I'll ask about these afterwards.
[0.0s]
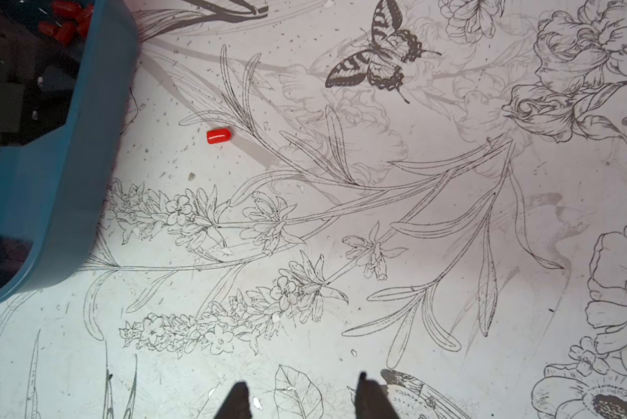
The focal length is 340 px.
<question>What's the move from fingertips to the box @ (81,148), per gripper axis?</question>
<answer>14.6 cm to the left; 2.1 cm up; 15.1 cm forward</answer>
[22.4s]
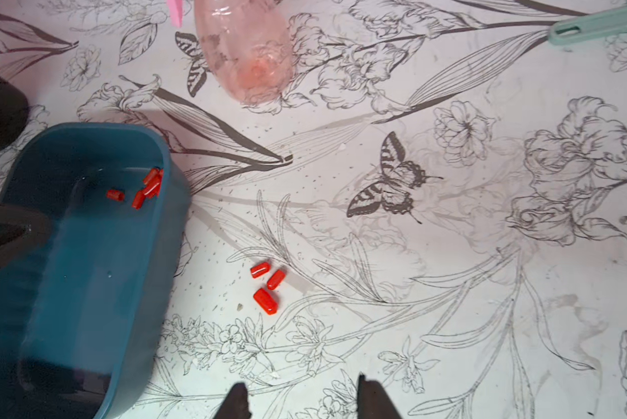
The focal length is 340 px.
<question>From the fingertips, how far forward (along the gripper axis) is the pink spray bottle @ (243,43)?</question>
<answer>27.0 cm</answer>
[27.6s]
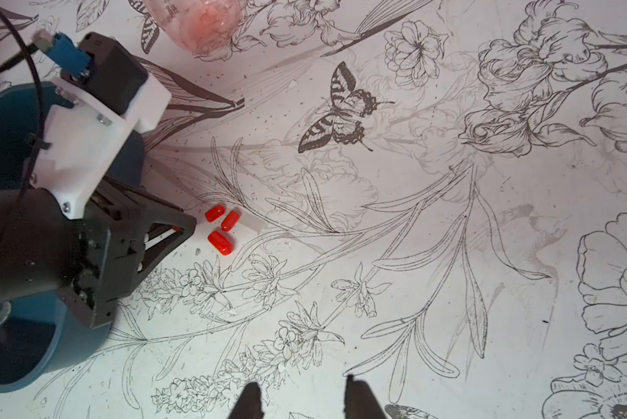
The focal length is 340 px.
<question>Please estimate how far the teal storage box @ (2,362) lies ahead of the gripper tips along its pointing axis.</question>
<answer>14.5 cm</answer>
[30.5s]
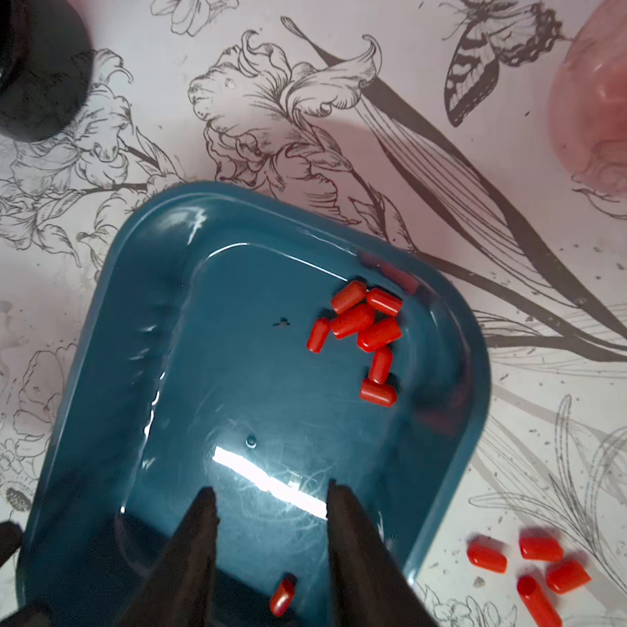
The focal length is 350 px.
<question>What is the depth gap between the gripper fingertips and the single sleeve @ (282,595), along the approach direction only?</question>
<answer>5.5 cm</answer>
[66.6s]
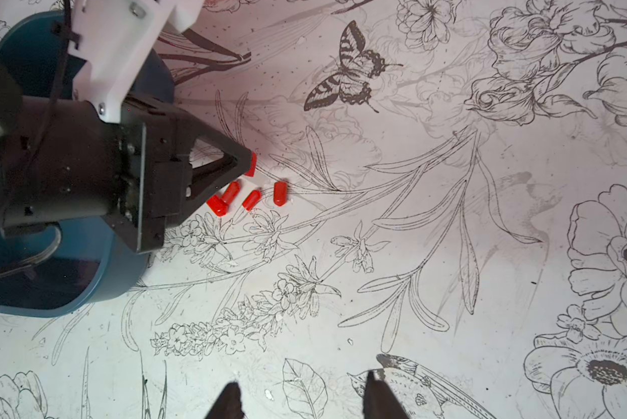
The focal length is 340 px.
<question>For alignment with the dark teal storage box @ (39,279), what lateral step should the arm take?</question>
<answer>25.8 cm to the left</answer>
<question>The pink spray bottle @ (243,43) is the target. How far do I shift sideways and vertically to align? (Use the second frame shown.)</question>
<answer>5.7 cm to the left; 7.4 cm up</answer>
